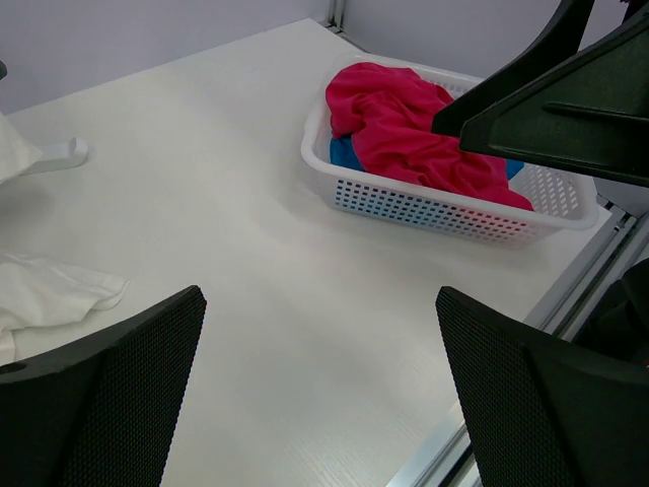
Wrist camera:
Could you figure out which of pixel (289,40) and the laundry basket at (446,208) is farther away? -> Pixel (289,40).
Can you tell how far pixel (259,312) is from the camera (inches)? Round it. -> About 17 in.
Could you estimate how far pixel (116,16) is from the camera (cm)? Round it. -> About 59 cm.
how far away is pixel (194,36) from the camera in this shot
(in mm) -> About 701 mm.
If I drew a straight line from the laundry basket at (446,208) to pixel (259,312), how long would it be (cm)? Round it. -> About 25 cm.
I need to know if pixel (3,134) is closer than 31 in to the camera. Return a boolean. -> True
